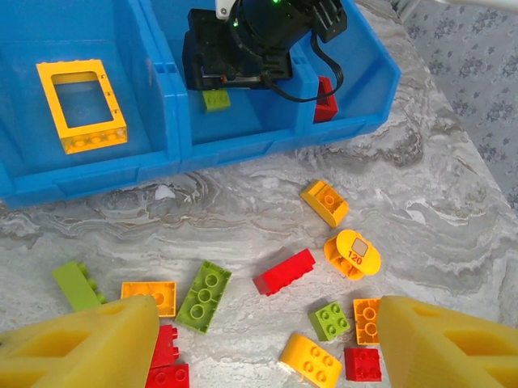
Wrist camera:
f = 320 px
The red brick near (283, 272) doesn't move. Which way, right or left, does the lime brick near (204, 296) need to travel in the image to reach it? right
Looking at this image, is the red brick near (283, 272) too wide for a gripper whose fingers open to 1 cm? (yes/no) Yes
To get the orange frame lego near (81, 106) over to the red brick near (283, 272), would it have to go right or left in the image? right
